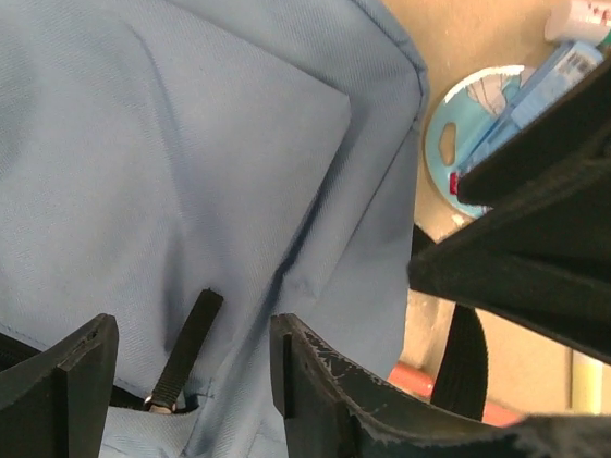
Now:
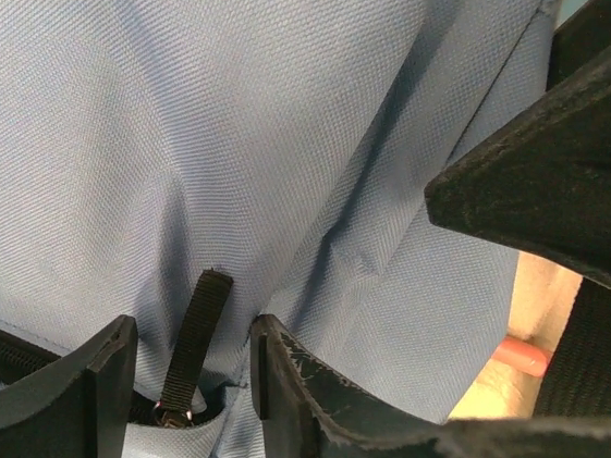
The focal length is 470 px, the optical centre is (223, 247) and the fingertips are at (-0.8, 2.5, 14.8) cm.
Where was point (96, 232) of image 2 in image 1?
[108, 258]
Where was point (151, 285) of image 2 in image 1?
[151, 302]
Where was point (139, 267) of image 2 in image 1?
[142, 287]
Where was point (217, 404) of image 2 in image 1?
[192, 405]
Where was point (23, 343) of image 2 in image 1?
[29, 349]
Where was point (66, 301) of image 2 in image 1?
[73, 314]
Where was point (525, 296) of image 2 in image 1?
[415, 334]
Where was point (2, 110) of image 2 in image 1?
[48, 160]
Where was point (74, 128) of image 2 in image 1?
[103, 178]
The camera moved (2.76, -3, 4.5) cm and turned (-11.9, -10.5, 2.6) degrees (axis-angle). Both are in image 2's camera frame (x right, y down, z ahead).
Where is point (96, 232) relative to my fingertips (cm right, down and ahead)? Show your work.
Same point in image 1: (108, 258)
Lens distortion: small
With the camera's turn undone = (108, 258) rotated by (11.9, 10.5, -2.6) degrees = (194, 163)
Disparity in x = 194 - 96 = 98 px
Pixels from centre = 194 - 223 = -29 px
Depth = (focal length * move right - pixels from centre * move ahead) / disparity = (470 * 2.76 - (-29) * 4.5) / 98 = (1297.2 - (-130.5)) / 98 = 1427.7 / 98 = 14.6 cm
Right of the camera = (x - centre x) * depth / focal length = (96 - 223) * 14.6 / 470 = -3.9 cm
Down from the camera = (y - centre y) * depth / focal length = (232 - 247) * 14.6 / 470 = -0.5 cm
Offset = (right, down, depth) - fingertips = (-3.9, -0.5, 14.6) - (-0.8, 2.5, 14.8) = (-3.1, -3.0, -0.2) cm
Would the fingertips close on that exact spot? no
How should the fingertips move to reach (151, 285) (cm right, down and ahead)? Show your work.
Same point in image 1: (151, 302)
Lens distortion: small
With the camera's turn undone = (151, 302) rotated by (11.9, 10.5, -2.6) degrees = (238, 205)
Disparity in x = 238 - 151 = 87 px
Pixels from centre = 238 - 223 = 15 px
Depth = (focal length * move right - pixels from centre * move ahead) / disparity = (470 * 2.76 - 15 * 4.5) / 87 = (1297.2 - 67.5) / 87 = 1229.7 / 87 = 14.1 cm
Right of the camera = (x - centre x) * depth / focal length = (151 - 223) * 14.1 / 470 = -2.2 cm
Down from the camera = (y - centre y) * depth / focal length = (285 - 247) * 14.1 / 470 = 1.1 cm
Offset = (right, down, depth) - fingertips = (-2.2, 1.1, 14.1) - (-0.8, 2.5, 14.8) = (-1.4, -1.4, -0.7) cm
Would the fingertips close on that exact spot? maybe
